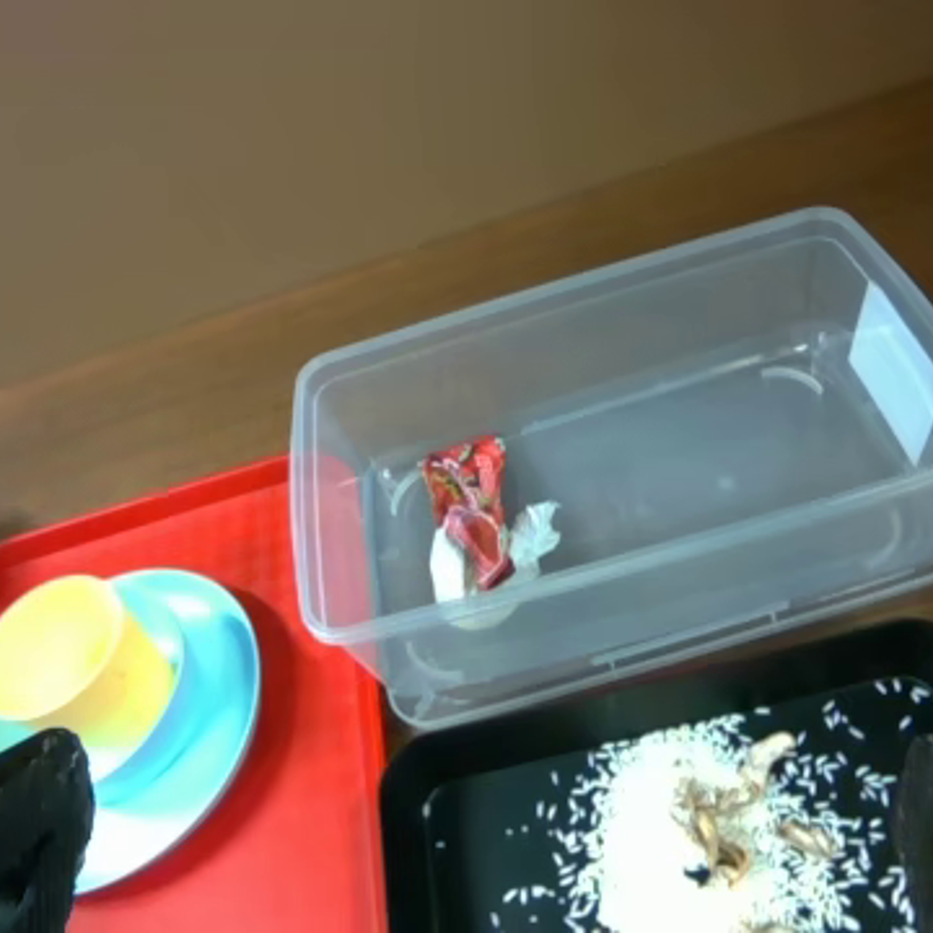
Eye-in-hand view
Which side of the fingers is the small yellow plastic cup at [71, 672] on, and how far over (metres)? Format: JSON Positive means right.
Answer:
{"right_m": -0.202}
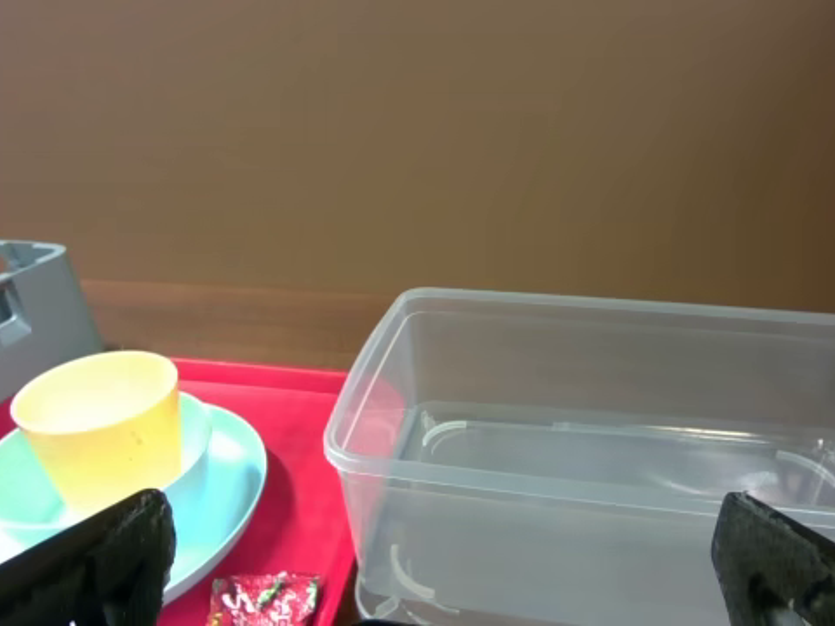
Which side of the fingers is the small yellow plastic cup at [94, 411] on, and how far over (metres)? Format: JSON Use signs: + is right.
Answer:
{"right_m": -0.179}
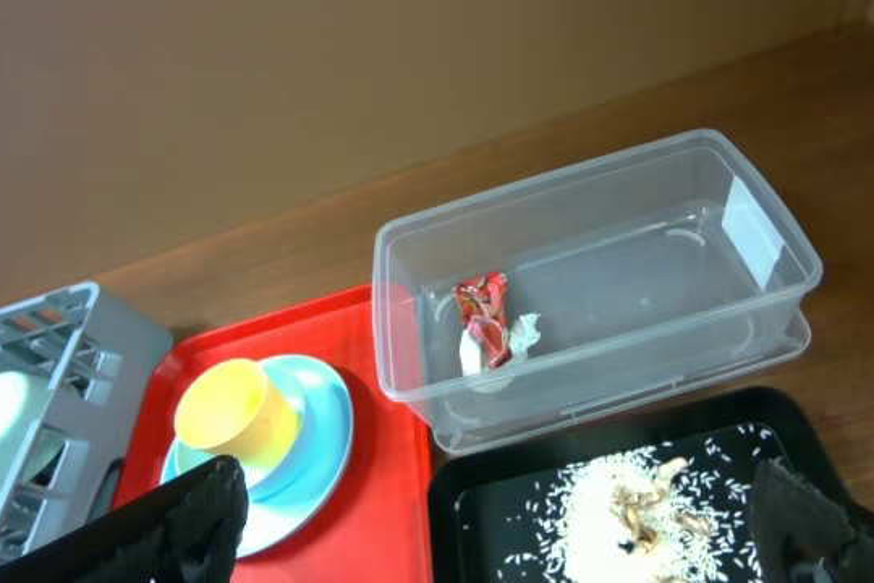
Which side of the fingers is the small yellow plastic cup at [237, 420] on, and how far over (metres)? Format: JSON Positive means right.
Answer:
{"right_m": -0.200}
